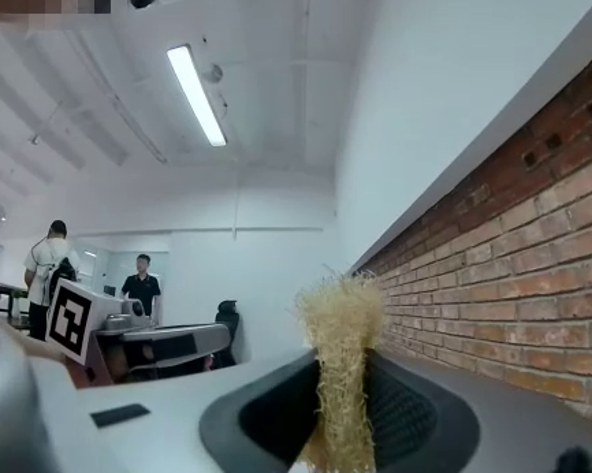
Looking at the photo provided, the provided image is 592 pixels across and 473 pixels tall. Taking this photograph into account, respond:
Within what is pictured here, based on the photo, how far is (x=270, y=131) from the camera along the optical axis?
8.935 ft

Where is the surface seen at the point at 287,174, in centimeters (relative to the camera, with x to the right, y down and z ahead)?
(-14.2, -96.2, 318.6)

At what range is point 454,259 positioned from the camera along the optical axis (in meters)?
0.597

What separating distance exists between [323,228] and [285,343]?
63.54 inches

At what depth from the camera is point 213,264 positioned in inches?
112.52

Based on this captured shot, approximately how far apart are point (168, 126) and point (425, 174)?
11.847 ft

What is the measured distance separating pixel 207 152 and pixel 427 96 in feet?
11.662

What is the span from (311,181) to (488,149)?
283.6 cm

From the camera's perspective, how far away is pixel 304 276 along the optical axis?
2.698 m

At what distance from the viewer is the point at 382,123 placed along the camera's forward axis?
39.09 inches

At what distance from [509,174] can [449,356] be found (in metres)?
0.670

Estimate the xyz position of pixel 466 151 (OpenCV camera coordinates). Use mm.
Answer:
(414, -226, 387)

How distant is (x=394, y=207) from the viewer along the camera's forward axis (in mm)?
851

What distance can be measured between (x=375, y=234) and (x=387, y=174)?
36.2 centimetres

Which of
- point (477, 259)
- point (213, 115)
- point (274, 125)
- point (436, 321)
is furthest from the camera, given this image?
point (274, 125)

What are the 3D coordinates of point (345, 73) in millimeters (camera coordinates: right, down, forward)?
(409, -1623, 1717)

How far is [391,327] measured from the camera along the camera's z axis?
1.176 m

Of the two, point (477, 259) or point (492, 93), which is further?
point (477, 259)

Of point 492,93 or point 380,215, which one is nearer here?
point 492,93

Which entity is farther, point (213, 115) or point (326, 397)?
point (213, 115)

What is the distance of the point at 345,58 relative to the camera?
1563 mm

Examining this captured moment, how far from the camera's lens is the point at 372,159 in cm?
118.8

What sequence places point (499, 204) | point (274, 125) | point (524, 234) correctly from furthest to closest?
point (274, 125) → point (499, 204) → point (524, 234)
